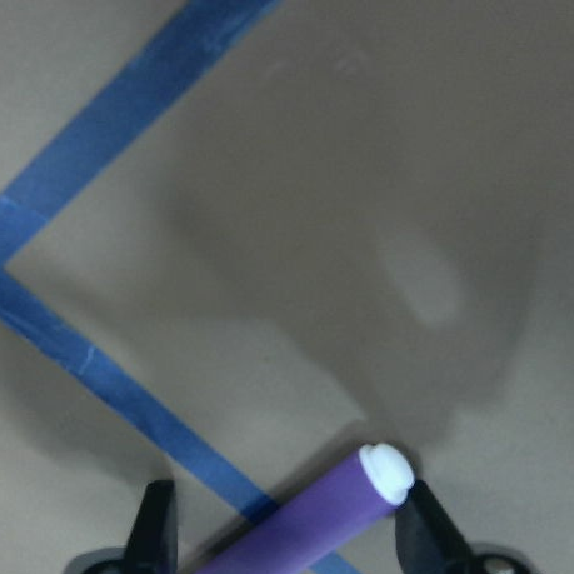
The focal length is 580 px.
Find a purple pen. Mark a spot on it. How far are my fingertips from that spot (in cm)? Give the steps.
Where the fingertips would meet: pixel (284, 509), depth ~ 16.0 cm
Purple pen: pixel (368, 484), depth ~ 13.7 cm
Ahead = object depth - fingertip depth = 13.7 - 16.0 = -2.3 cm
Right of the fingertips ~ 1.8 cm
Down from the fingertips ~ -1.5 cm
Distance = sqrt(ahead**2 + right**2 + down**2) = sqrt((-2.3)**2 + 1.8**2 + (-1.5)**2) = 3.3 cm
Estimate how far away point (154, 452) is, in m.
0.145
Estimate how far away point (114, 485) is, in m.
0.151
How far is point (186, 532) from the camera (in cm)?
16.0
